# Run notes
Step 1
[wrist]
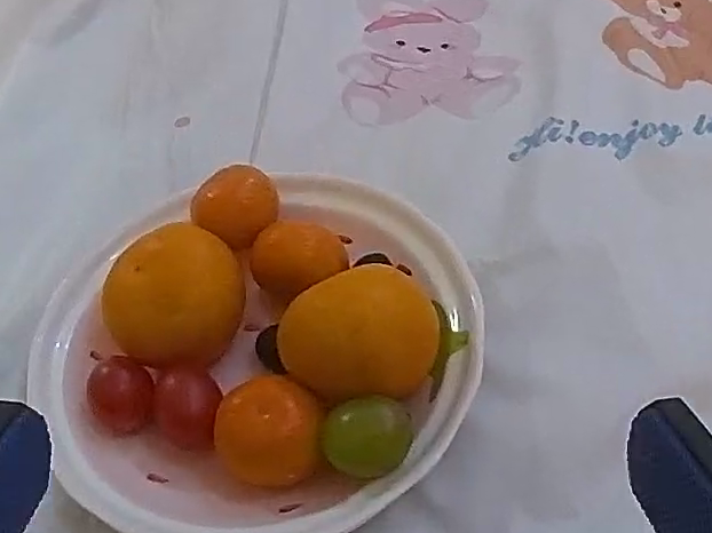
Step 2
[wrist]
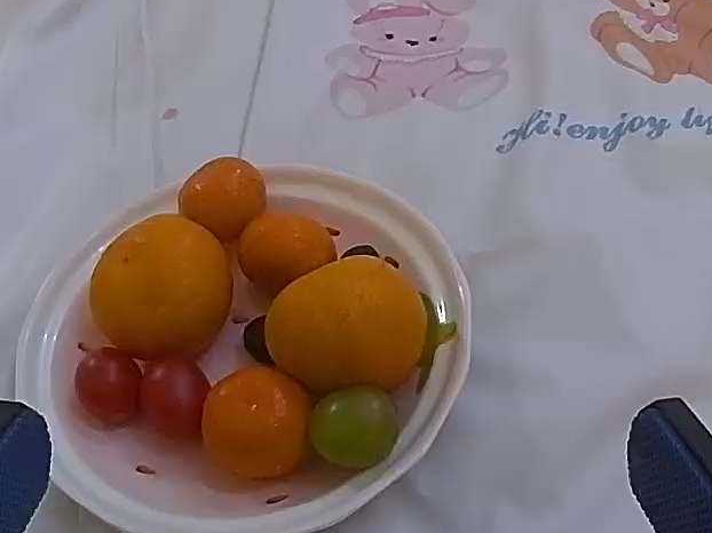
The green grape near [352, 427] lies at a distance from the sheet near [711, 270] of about 17 cm.
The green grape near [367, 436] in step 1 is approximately 3 cm in width.
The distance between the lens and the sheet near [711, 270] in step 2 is 28 cm.
